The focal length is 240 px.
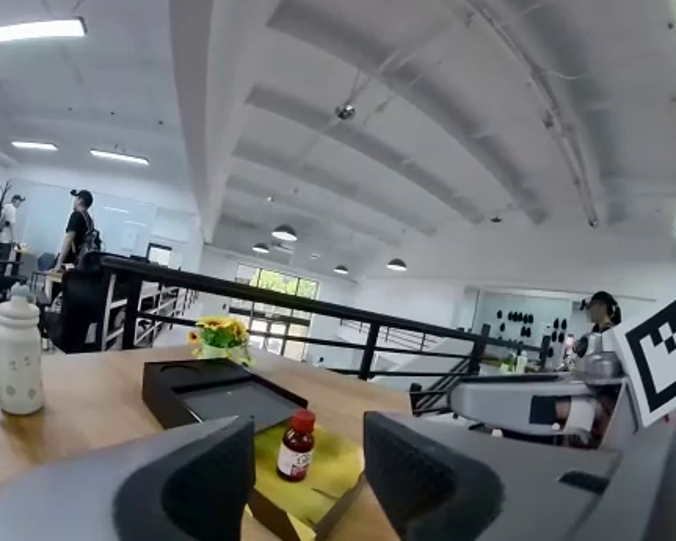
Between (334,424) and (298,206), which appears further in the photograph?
(298,206)

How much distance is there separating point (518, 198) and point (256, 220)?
5.79m

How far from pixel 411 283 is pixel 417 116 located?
392.6cm

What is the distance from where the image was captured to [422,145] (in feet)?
11.45

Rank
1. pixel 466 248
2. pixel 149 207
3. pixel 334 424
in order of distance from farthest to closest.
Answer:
pixel 466 248 > pixel 149 207 > pixel 334 424

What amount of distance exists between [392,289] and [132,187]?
6.45 meters

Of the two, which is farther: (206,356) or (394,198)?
(394,198)

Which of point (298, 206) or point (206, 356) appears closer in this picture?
point (206, 356)

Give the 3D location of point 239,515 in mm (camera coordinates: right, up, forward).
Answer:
(-36, -94, 58)

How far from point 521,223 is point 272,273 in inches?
237.84

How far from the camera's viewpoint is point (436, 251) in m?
5.78

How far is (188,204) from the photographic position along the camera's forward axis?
446.7 cm

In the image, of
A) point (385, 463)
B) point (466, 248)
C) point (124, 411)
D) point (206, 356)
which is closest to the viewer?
point (385, 463)

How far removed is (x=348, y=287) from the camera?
20.928ft

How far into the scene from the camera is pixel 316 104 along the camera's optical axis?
3093mm

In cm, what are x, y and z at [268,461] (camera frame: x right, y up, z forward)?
(-9.7, -28.1, 27.3)

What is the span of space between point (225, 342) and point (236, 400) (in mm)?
262

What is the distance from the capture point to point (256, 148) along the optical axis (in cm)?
417.8

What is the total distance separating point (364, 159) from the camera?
408.4cm

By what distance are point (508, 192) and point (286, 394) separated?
459.9 centimetres

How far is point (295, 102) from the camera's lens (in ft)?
10.18

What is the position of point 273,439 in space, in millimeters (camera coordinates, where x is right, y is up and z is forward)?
(-104, -283, 327)

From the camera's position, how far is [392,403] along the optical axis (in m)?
0.65
